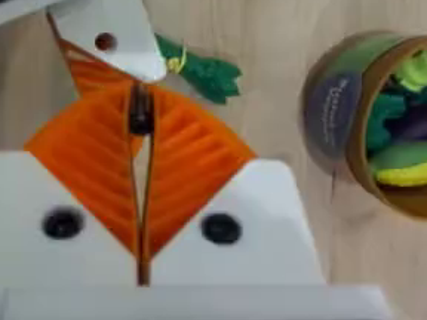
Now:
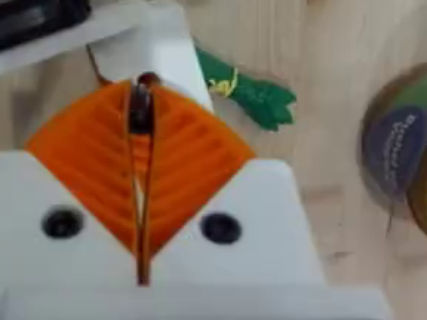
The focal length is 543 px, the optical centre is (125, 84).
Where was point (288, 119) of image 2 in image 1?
[235, 93]
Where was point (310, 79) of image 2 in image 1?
[253, 55]
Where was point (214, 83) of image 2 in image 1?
[165, 61]
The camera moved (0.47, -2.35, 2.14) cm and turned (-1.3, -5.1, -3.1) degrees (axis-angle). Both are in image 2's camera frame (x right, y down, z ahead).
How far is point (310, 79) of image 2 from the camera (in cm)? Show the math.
Same point in image 1: (253, 55)
Lens distortion: small
Corrected for the turn = (253, 55) rotated by (1.3, 5.1, 3.1) degrees = (307, 50)
Shift in y = 50 − 79 = -29 px
Pixels from centre = 50 − 84 = -34 px
Depth = (focal length × move down − pixels from centre × move ahead) / shift = (543 × (-2.35) − (-34) × 2.14) / (-29) = (-1276.05 − (-72.76)) / (-29) = -1203.29 / (-29) = 41.5 cm
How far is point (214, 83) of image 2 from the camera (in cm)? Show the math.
Same point in image 1: (165, 61)
Lens distortion: small
Corrected for the turn = (165, 61) rotated by (1.3, 5.1, 3.1) degrees = (216, 52)
Shift in y = 52 − 83 = -31 px
Pixels from centre = 52 − 84 = -32 px
Depth = (focal length × move down − pixels from centre × move ahead) / shift = (543 × (-2.35) − (-32) × 2.14) / (-31) = (-1276.05 − (-68.48)) / (-31) = -1207.57 / (-31) = 39.0 cm
